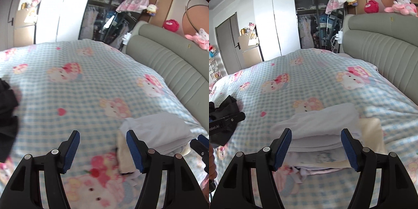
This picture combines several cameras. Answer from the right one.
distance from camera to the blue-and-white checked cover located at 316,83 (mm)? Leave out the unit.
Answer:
570
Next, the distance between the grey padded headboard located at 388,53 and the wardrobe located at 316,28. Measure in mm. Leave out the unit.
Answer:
1547
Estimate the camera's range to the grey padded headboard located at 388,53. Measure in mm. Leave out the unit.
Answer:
415
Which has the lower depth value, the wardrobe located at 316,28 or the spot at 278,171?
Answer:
spot at 278,171
